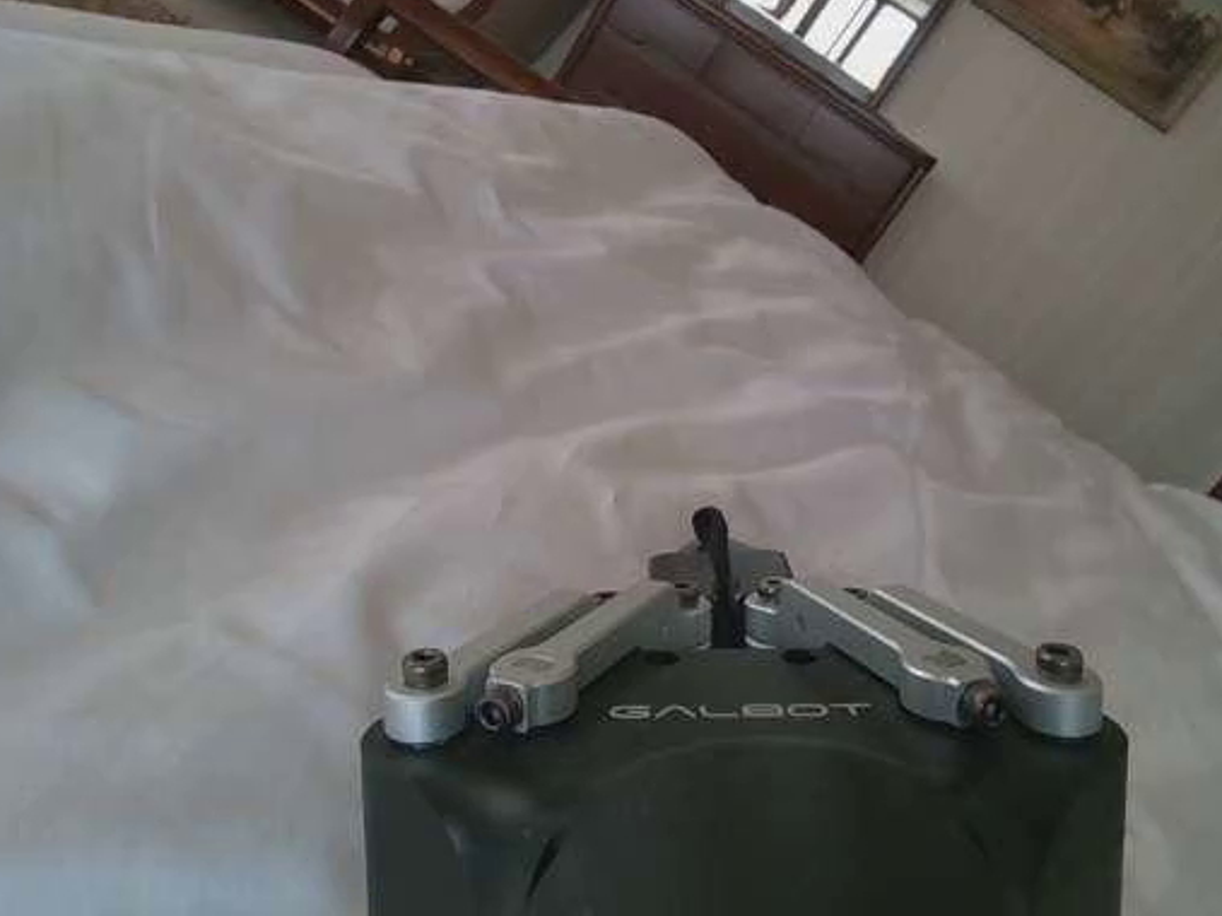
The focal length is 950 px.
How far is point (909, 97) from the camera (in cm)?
331.2
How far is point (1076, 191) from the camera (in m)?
3.287
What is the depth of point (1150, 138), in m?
3.210
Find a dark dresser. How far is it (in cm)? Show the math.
Pixel: (659, 54)
Opposite edges: (591, 15), (897, 206)
Size in pixels = √((897 − 591)² + (206 − 15)²) = 361 px
True size ≈ 112.8 cm
Depth = focal length × true size / size in pixels = 950 × 112.8 / 361 = 296.8 cm
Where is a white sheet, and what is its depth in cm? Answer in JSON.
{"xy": [283, 372], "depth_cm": 31.2}
